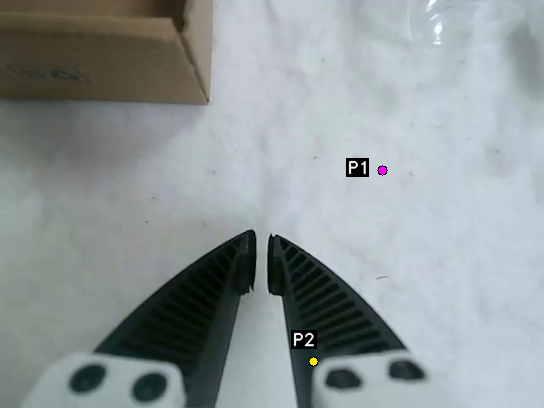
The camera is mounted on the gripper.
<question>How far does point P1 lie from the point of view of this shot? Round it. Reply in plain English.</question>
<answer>It's roughly 16 cm from the lens.</answer>
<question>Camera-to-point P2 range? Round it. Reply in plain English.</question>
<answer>It's 8 cm away.</answer>
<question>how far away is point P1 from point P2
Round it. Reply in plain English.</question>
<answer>roughly 9 cm</answer>
